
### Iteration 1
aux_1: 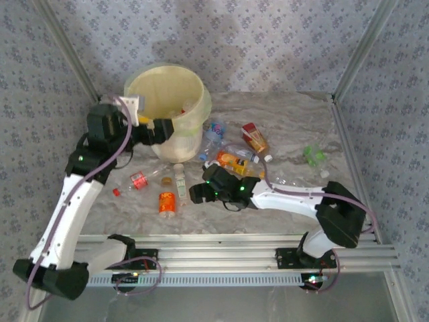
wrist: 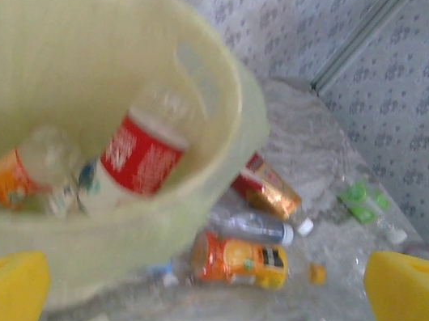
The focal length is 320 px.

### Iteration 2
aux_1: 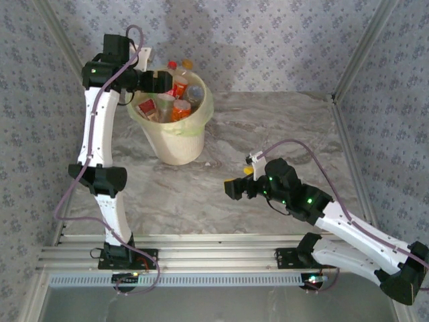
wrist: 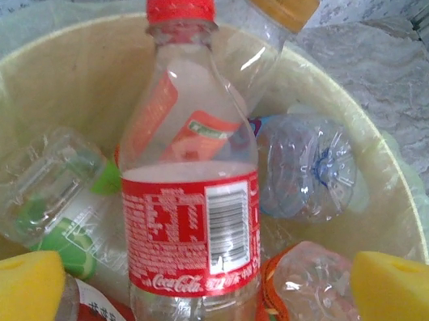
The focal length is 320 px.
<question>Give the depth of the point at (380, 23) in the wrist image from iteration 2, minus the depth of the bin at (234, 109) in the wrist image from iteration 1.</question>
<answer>18.5 in.</answer>
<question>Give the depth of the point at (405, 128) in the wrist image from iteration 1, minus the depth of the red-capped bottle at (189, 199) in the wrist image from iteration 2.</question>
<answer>26.6 in.</answer>
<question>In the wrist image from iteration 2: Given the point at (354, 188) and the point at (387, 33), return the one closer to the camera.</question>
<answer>The point at (354, 188).</answer>
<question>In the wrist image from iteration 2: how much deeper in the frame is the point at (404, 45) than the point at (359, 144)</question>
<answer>~19.7 in.</answer>
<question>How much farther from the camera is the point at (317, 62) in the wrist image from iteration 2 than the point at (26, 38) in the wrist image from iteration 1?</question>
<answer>11.9 in.</answer>
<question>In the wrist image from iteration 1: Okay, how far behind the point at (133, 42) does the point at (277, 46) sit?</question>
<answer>~17.5 in.</answer>
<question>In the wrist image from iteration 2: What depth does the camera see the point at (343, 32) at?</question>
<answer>~25.9 in.</answer>
